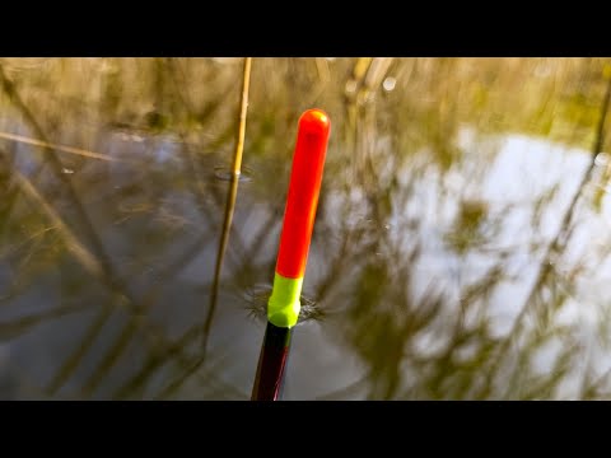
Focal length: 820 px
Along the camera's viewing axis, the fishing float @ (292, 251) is 0.183 meters out.
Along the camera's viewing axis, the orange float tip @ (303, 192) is 0.180 meters out.
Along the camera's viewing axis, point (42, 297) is 0.189 meters out.
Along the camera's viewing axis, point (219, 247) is 0.216 meters out.
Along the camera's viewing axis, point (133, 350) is 0.179 meters out.
